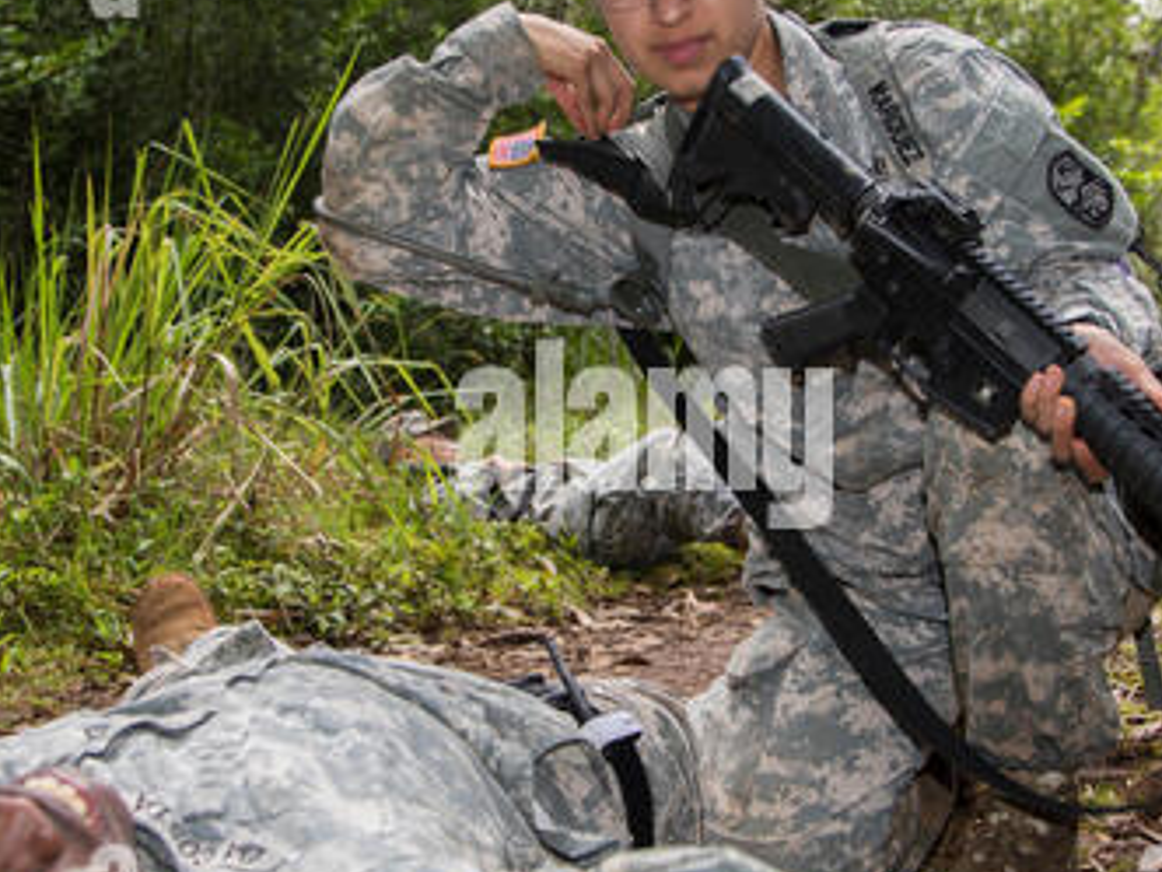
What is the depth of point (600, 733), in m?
2.275
